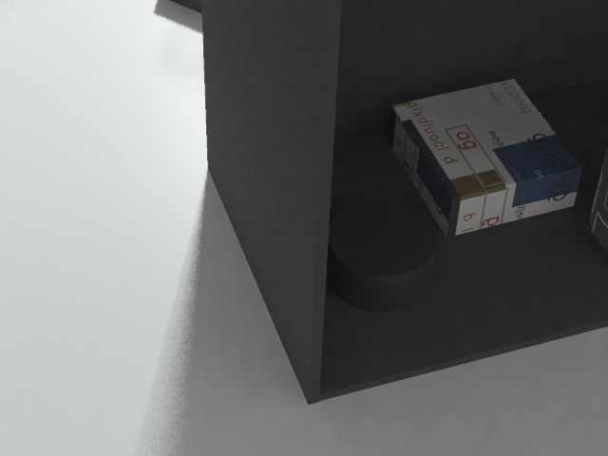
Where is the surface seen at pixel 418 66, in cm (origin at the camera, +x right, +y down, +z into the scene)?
(6.1, -8.7, 68.2)

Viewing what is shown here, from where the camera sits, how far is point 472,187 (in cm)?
62.9

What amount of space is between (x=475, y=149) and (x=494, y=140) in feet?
0.043

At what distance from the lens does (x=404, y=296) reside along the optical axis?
0.602 metres

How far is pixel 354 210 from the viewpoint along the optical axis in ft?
2.030

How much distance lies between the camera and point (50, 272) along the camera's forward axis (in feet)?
2.054

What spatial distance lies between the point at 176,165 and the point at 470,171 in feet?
0.521

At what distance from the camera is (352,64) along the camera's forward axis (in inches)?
26.21

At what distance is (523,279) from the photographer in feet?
2.046

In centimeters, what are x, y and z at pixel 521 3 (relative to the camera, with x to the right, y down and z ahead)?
(11.5, -11.9, 67.5)

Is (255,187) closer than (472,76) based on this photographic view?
Yes

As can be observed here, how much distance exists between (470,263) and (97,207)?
7.63 inches

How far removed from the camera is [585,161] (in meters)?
0.686

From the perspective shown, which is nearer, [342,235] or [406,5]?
[342,235]

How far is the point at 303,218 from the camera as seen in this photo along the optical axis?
509mm

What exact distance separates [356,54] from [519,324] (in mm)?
166

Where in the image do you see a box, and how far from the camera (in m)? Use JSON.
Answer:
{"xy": [483, 157], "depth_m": 0.646}

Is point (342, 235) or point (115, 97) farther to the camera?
point (115, 97)
